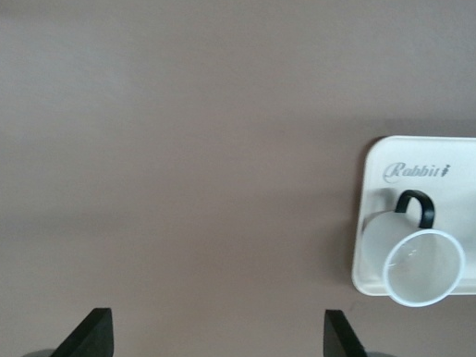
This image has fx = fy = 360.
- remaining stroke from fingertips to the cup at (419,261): 30.7 centimeters
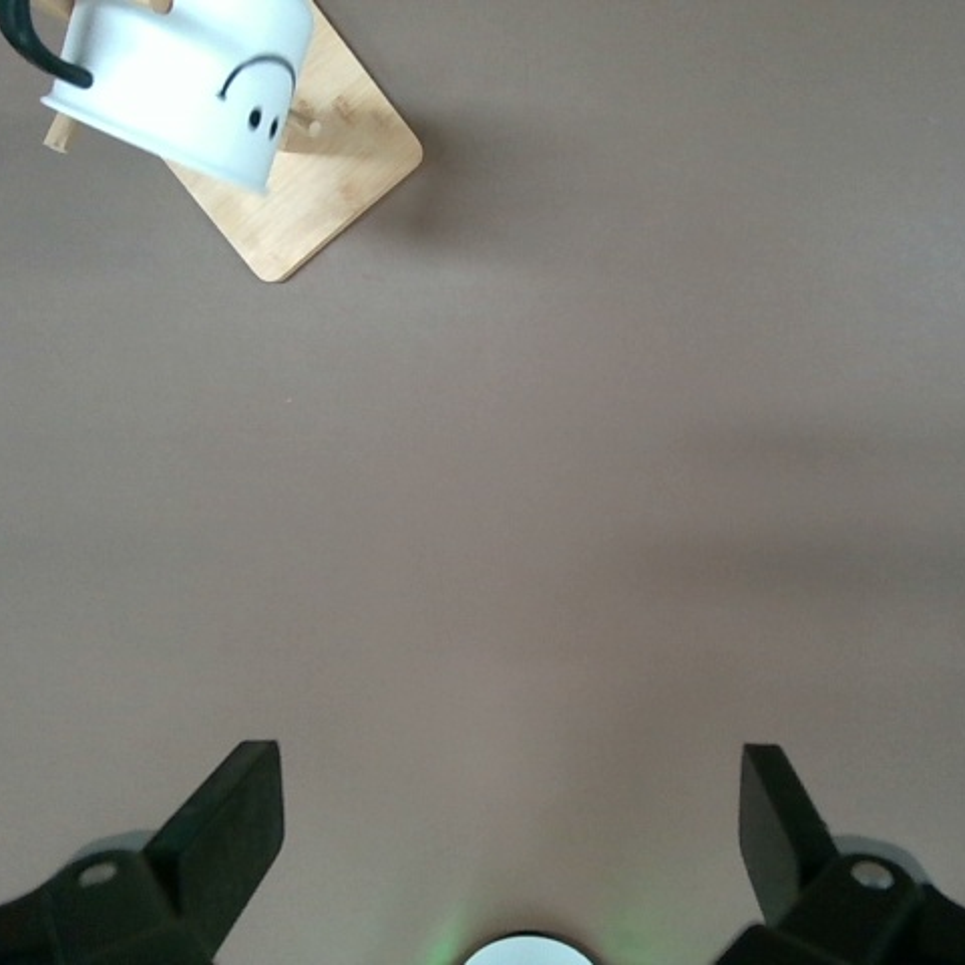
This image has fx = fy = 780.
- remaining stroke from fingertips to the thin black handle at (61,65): 15.8 centimeters
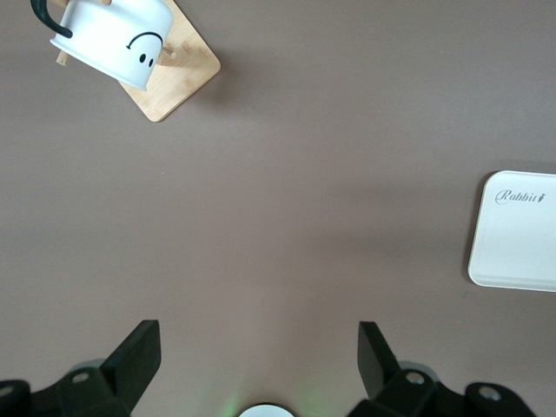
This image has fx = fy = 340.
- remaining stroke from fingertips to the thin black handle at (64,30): 15.7 centimeters
